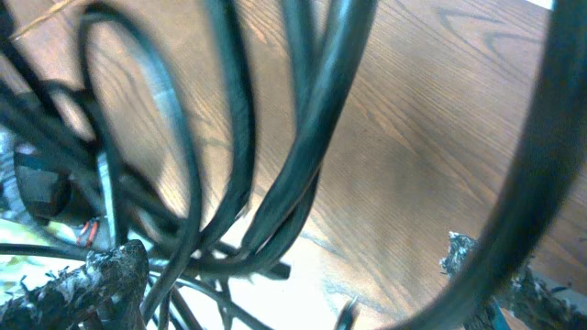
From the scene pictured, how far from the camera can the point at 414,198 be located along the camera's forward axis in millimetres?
411

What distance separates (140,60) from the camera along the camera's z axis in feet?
2.011

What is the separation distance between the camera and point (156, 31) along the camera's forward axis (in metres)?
0.640

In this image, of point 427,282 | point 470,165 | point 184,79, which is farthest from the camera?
point 184,79

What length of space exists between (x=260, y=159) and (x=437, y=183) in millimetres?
265

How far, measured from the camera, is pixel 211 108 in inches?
21.00

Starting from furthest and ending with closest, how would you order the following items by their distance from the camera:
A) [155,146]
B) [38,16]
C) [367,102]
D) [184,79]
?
[38,16] → [184,79] → [155,146] → [367,102]

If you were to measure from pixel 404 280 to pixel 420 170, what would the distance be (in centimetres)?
15.2

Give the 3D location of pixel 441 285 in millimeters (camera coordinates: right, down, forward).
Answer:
(187, 151, 366)

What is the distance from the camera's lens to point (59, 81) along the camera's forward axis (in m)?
0.635

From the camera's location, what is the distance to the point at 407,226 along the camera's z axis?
15.68 inches

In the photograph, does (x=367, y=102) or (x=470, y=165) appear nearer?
(x=470, y=165)

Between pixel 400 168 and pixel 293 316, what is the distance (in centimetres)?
25.1

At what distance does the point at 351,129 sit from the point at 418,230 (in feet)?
0.578

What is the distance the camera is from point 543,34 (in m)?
0.469

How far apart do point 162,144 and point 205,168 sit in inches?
3.99

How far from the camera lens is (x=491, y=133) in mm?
425

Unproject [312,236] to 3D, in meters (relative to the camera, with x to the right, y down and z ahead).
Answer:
(0.030, 0.103, 0.416)

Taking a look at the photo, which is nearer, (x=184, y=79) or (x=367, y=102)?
(x=367, y=102)

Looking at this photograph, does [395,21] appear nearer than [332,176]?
No

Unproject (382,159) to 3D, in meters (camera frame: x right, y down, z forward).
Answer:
(0.135, -0.007, 0.440)

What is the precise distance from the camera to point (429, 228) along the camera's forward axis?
39.2cm

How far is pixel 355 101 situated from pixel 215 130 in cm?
24.2
